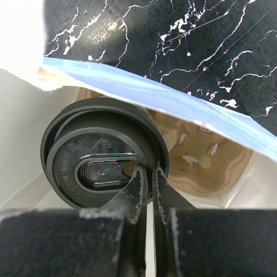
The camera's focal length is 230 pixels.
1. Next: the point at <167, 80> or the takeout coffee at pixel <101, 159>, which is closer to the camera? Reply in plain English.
I'd say the takeout coffee at pixel <101, 159>.
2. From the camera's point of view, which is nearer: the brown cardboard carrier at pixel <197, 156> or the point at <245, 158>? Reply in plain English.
Closer: the point at <245, 158>
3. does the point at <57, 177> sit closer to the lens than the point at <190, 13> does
Yes.
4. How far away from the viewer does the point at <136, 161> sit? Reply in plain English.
15.8cm, roughly.
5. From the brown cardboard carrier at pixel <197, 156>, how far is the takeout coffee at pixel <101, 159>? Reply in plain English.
It comes to 19.1cm.
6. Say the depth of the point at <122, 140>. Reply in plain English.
It's roughly 14.7cm from the lens.
